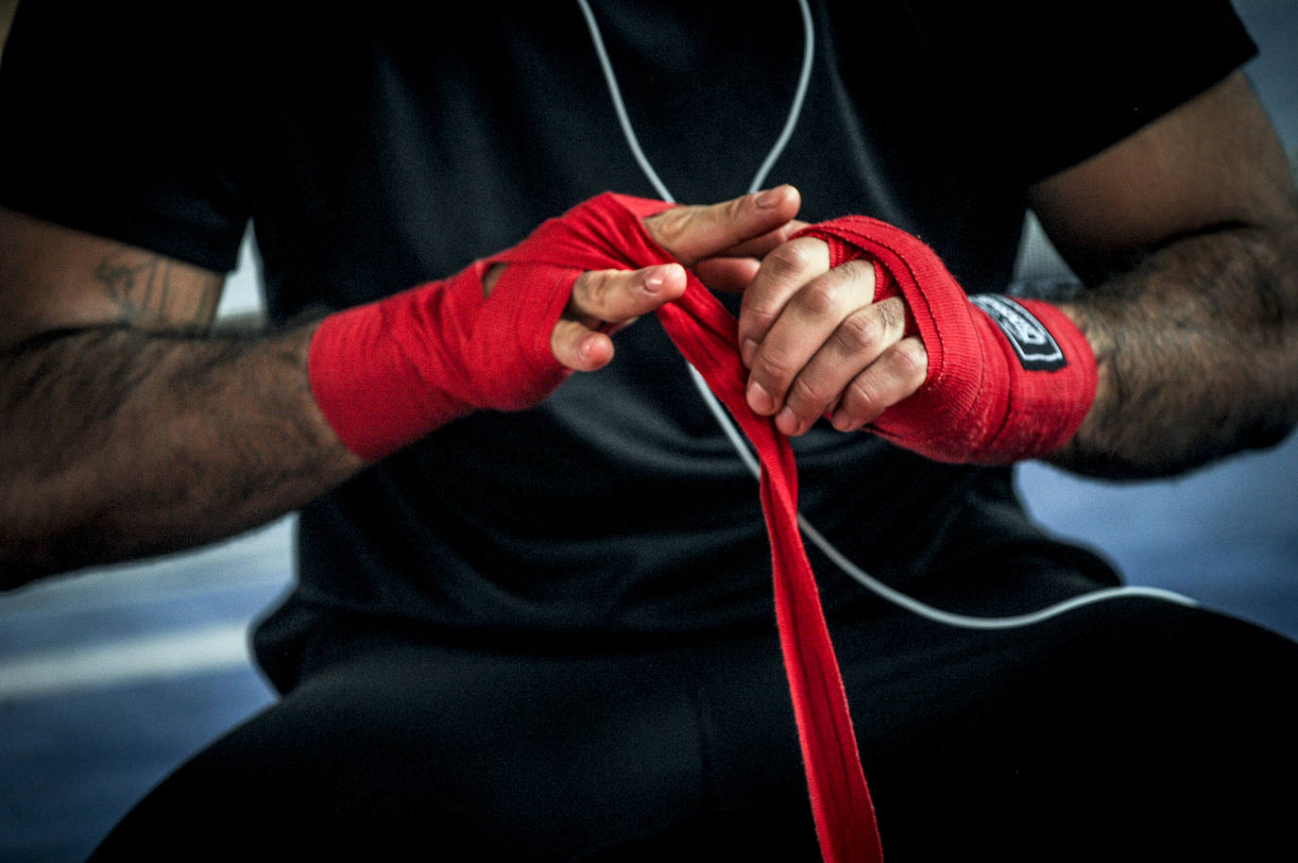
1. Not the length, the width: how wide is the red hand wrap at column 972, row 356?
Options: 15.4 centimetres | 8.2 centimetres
8.2 centimetres
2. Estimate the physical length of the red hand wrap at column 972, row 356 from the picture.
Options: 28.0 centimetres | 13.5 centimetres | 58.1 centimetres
13.5 centimetres
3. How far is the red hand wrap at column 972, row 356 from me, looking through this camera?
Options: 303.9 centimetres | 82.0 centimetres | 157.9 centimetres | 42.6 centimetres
42.6 centimetres
